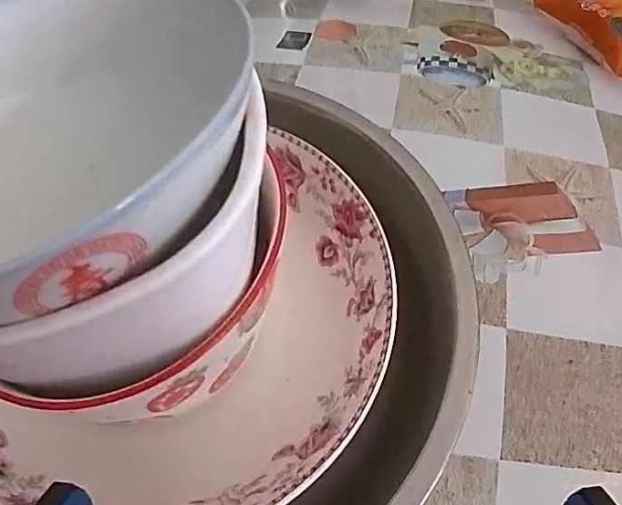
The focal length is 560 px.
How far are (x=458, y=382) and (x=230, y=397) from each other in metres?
0.08

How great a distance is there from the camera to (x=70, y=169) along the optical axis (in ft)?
0.44

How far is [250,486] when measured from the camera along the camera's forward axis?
162 millimetres

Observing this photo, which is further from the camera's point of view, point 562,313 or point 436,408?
point 562,313

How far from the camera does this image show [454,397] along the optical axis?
0.517ft

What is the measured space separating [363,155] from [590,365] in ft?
0.44

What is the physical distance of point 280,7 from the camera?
1.383 feet

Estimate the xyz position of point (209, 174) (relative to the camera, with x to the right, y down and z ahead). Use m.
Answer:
(-0.019, -0.015, 0.103)

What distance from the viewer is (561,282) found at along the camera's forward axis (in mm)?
249

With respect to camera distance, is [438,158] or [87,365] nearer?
[87,365]

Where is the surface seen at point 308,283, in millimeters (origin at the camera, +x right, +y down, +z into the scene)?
(-1, 12, 212)

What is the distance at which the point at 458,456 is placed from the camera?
0.658 feet

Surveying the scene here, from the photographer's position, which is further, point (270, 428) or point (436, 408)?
point (270, 428)

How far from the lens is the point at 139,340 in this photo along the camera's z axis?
11.4cm

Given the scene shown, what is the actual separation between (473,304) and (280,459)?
8.0 centimetres

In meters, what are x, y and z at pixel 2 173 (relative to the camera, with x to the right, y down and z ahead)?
(-0.084, -0.024, 0.136)

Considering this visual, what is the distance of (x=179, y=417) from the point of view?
190 mm

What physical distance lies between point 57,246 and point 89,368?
0.140 ft

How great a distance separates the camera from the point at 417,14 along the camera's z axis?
409 mm

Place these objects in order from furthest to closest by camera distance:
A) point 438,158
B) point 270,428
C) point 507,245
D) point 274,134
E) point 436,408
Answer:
point 438,158, point 507,245, point 274,134, point 270,428, point 436,408

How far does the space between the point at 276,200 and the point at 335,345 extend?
6.4 centimetres

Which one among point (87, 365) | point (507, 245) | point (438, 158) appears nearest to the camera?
point (87, 365)
